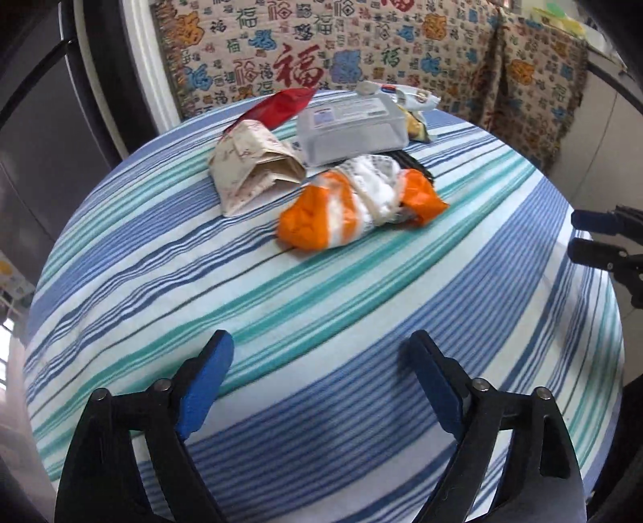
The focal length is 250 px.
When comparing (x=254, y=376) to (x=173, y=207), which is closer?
(x=254, y=376)

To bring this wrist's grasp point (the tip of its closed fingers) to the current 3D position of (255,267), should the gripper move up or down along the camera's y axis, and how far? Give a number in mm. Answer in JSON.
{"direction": "up", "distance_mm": 34}

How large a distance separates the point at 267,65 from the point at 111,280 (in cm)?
54.6

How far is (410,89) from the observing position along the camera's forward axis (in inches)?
7.69

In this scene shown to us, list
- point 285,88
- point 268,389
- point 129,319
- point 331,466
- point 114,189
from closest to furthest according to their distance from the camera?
1. point 331,466
2. point 268,389
3. point 129,319
4. point 114,189
5. point 285,88

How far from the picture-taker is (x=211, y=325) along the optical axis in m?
0.123

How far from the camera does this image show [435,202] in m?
0.144

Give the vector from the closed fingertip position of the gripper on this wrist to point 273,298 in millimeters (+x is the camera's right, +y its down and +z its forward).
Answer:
(-24, -17, 1)

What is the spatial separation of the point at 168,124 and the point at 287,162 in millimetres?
474

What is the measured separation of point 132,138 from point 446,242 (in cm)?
63.1

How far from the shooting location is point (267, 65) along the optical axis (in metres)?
0.418

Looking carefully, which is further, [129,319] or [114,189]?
[114,189]

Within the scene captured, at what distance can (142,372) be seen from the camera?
105 millimetres

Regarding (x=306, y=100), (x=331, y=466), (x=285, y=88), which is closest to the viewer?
(x=331, y=466)

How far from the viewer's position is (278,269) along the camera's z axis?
5.63 inches

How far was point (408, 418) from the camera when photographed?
3.57 inches

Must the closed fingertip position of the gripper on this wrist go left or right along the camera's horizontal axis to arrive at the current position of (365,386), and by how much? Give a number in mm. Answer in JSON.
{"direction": "right", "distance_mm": 22}

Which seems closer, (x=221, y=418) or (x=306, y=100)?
(x=221, y=418)

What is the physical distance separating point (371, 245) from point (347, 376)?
80 mm

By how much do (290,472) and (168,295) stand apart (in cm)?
12.2

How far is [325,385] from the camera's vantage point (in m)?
0.103

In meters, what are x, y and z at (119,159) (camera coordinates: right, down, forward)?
(-0.491, -0.264, 0.421)

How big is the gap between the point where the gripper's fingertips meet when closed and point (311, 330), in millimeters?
11

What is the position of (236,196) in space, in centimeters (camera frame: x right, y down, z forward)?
(-5.8, -5.0, 16.4)

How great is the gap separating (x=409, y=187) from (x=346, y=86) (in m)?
0.549

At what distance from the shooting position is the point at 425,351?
92 millimetres

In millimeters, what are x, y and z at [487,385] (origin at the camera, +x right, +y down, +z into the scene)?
(60, 42, 65)
